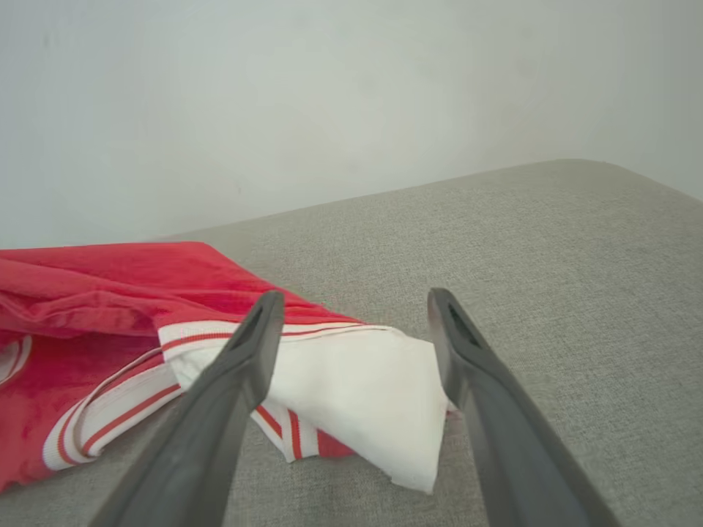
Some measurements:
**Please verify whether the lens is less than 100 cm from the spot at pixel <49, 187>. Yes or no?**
yes

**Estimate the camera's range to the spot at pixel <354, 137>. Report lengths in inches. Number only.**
22.7

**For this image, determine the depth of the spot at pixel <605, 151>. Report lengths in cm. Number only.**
59.5

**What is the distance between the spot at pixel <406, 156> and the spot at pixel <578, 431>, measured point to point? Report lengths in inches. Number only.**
19.9

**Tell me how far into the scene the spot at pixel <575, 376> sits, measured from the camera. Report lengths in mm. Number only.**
175

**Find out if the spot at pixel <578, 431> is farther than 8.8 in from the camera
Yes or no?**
no

